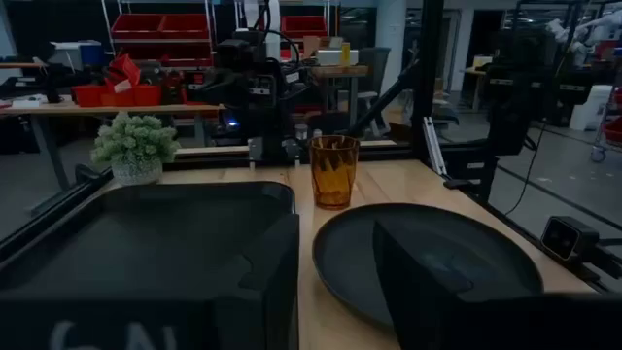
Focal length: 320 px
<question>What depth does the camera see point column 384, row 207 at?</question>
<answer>Somewhere near 0.488 m.</answer>
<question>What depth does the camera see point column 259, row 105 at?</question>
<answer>Somewhere near 0.572 m.</answer>
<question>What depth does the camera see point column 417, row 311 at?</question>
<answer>Somewhere near 0.074 m.</answer>
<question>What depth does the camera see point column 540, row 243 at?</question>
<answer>Somewhere near 0.425 m.</answer>
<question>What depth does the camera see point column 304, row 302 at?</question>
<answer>Somewhere near 0.336 m.</answer>
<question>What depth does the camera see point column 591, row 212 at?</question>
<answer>Somewhere near 2.340 m.</answer>
